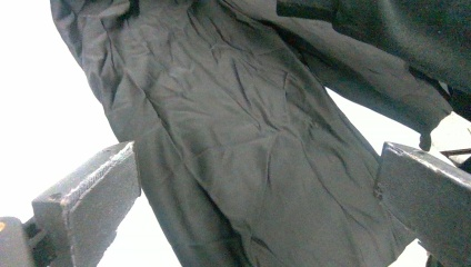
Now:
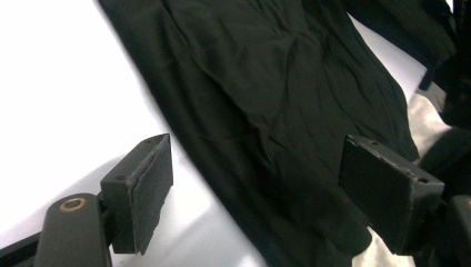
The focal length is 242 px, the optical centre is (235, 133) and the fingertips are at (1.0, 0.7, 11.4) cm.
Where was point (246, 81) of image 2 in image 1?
[231, 186]
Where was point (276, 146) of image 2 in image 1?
[257, 245]
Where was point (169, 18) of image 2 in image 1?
[166, 134]
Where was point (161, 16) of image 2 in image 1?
[160, 133]
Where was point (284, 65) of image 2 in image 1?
[267, 163]
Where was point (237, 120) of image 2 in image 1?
[222, 225]
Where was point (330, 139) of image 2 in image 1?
[315, 228]
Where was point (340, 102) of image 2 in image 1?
[325, 188]
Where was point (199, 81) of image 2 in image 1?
[191, 189]
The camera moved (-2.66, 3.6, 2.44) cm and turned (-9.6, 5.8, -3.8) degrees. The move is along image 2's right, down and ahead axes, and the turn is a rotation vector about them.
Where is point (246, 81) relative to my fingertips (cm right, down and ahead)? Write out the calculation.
In image 1: (231, 186)
Lens distortion: small
Corrected for the turn = (231, 186) rotated by (9.6, -5.8, 3.8) degrees = (205, 144)
Disparity in y = 144 - 81 = 63 px
Pixels from centre = 144 - 133 = 11 px
Depth = (focal length × move down - pixels from centre × move ahead) / disparity = (242 × 3.6 - 11 × 2.44) / 63 = (871.2 - 26.84) / 63 = 844.36 / 63 = 13.4 cm
Right of the camera = (x - centre x) × depth / focal length = (246 - 235) × 13.4 / 242 = 0.6 cm
Down from the camera = (y - centre y) × depth / focal length = (81 - 133) × 13.4 / 242 = -2.9 cm
Offset = (right, down, depth) - fingertips = (0.6, -2.9, 13.4) - (1.0, 0.7, 11.4) = (-0.4, -3.6, 2.0) cm
Between the fingers? no
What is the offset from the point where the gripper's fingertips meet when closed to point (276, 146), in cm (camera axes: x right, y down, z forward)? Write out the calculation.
In image 1: (257, 245)
Lens distortion: small
Corrected for the turn = (257, 245) rotated by (9.6, -5.8, 3.8) degrees = (226, 199)
Disparity in y = 199 - 146 = 53 px
Pixels from centre = 199 - 133 = 66 px
Depth = (focal length × move down - pixels from centre × move ahead) / disparity = (242 × 3.6 - 66 × 2.44) / 53 = (871.2 - 161.04) / 53 = 710.16 / 53 = 13.4 cm
Right of the camera = (x - centre x) × depth / focal length = (276 - 235) × 13.4 / 242 = 2.3 cm
Down from the camera = (y - centre y) × depth / focal length = (146 - 133) × 13.4 / 242 = 0.7 cm
Offset = (right, down, depth) - fingertips = (2.3, 0.7, 13.4) - (1.0, 0.7, 11.4) = (1.3, 0.0, 2.0) cm
Between the fingers? no
